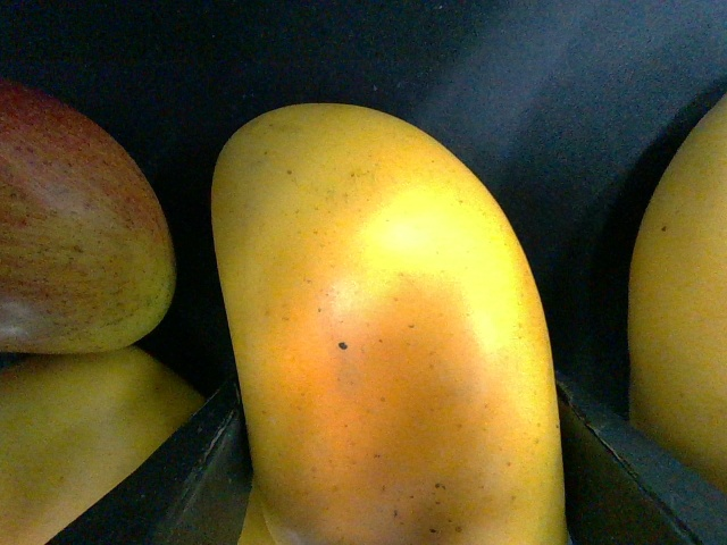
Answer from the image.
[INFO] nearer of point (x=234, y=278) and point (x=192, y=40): Point (x=234, y=278).
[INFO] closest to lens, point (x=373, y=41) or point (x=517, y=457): Point (x=517, y=457).
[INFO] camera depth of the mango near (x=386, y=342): 0.07 metres.
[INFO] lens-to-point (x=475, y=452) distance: 0.07 metres.
